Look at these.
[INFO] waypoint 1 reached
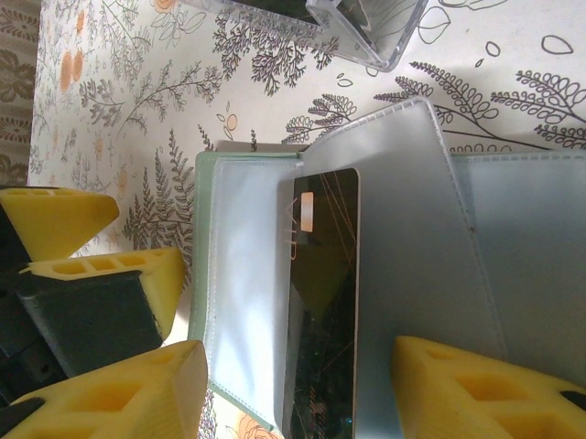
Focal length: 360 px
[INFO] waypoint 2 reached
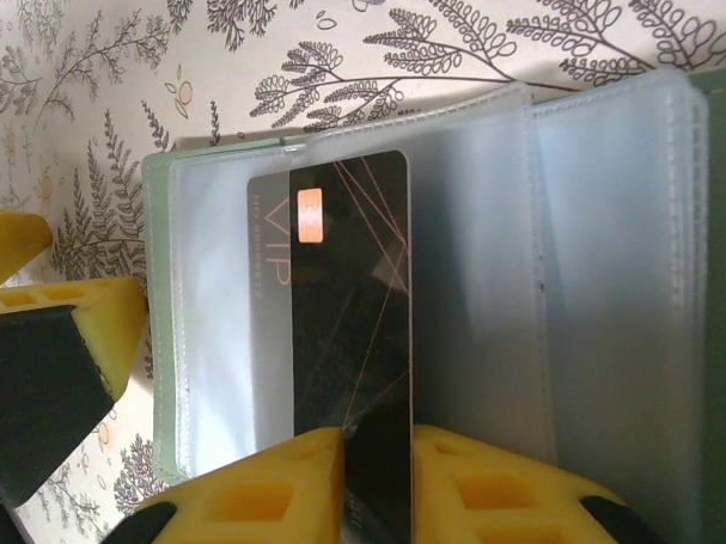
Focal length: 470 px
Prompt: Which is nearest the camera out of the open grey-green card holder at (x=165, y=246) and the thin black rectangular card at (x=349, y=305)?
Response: thin black rectangular card

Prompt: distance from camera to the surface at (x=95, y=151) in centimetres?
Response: 19

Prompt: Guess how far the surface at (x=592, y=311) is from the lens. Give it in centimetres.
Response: 8

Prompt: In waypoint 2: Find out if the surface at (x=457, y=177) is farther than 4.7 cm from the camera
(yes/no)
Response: Yes.

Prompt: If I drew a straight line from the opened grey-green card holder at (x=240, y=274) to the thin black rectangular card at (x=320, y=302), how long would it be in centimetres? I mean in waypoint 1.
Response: 6

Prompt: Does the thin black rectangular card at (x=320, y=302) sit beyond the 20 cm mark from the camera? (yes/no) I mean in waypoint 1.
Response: No.

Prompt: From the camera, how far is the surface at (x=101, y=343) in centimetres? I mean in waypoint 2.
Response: 14

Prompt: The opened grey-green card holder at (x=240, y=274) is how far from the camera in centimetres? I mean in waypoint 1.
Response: 15

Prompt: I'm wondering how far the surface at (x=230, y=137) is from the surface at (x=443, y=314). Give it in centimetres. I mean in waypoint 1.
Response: 12

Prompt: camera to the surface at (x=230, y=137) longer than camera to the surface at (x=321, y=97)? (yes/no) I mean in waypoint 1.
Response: Yes.

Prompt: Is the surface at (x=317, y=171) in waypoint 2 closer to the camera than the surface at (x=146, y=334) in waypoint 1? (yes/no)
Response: Yes.

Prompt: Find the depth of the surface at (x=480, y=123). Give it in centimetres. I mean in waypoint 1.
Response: 9

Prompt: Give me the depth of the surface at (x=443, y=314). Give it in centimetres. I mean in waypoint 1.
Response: 9

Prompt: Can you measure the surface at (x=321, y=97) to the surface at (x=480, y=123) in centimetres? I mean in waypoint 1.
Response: 5

